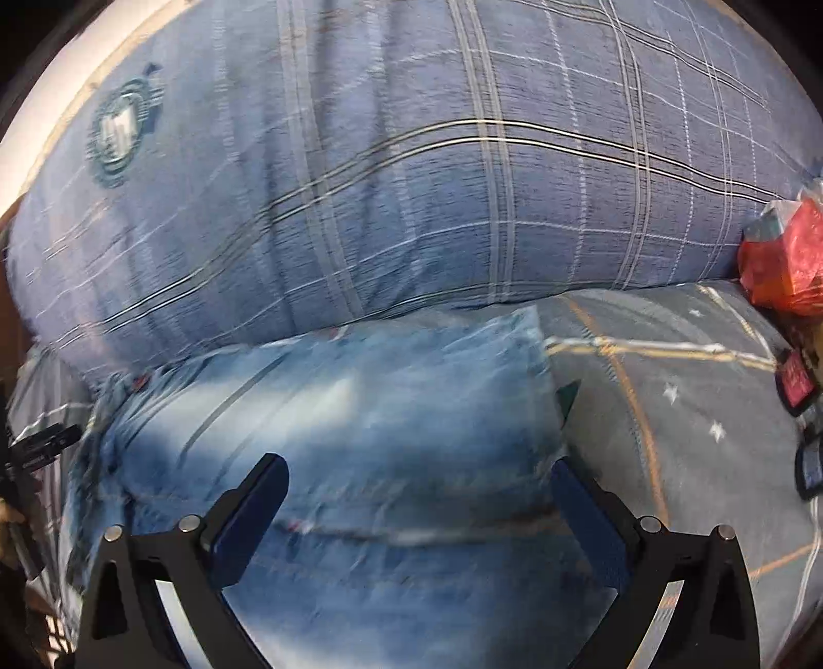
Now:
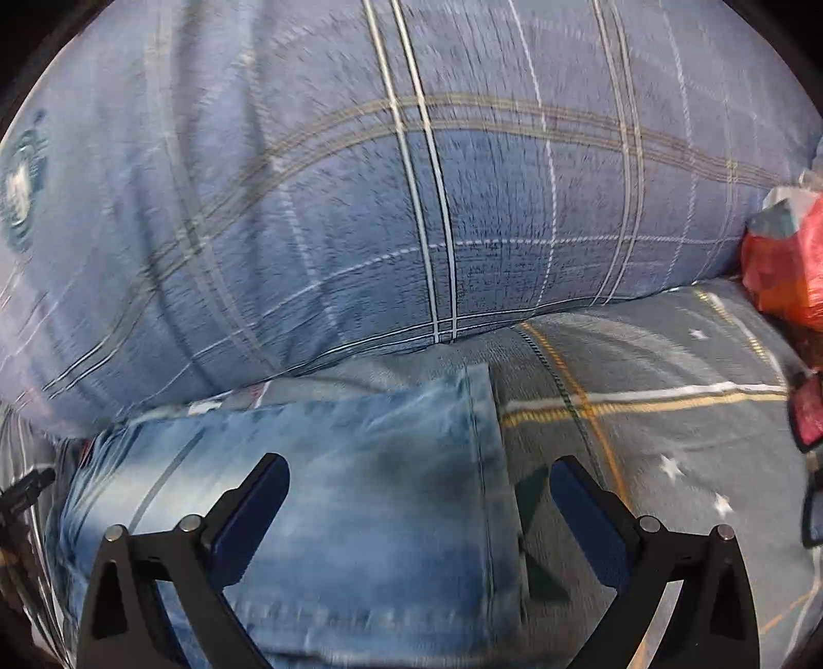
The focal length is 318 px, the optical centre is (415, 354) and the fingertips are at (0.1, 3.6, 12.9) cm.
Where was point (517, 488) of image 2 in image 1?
[558, 392]
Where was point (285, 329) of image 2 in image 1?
[376, 275]
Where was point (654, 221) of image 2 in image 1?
[660, 223]
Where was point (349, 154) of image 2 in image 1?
[448, 150]
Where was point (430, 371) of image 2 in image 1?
[489, 317]
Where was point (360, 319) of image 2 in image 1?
[438, 273]
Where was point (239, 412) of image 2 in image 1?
[324, 341]
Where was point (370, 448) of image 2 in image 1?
[444, 362]
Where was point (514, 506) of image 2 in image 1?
[556, 404]
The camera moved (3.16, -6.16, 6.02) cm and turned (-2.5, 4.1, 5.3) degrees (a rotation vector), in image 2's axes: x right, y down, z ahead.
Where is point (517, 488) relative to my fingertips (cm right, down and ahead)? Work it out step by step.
Match in image 1: (558, 392)
Lens distortion: too large to triangulate
Depth ~ 14.9 cm
Right of the camera ~ 5.3 cm
Down from the camera ~ 7.0 cm
From the fingertips = (right, down, depth) - fingertips = (5.3, 7.0, 14.9) - (0.1, 3.6, 12.9) = (5.2, 3.4, 2.0) cm
Would the fingertips close on that exact spot? no
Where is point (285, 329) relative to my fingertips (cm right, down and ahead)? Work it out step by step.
Match in image 1: (376, 275)
Lens distortion: small
With the camera's turn undone = (376, 275) rotated by (2.5, -4.1, -5.3) degrees = (344, 264)
Shift in y = 264 - 329 = -65 px
Pixels from centre = 264 - 354 = -90 px
Depth = (focal length * move down - pixels from centre * move ahead) / shift = (318 * (-6.16) - (-90) * 6.02) / (-65) = (-1958.88 - (-541.8)) / (-65) = -1417.08 / (-65) = 21.8 cm
Right of the camera ~ -9.6 cm
Down from the camera ~ -1.8 cm
From the fingertips = (right, down, depth) - fingertips = (-9.6, -1.8, 21.8) - (0.1, 3.6, 12.9) = (-9.7, -5.4, 8.9) cm
Would the fingertips close on that exact spot? no
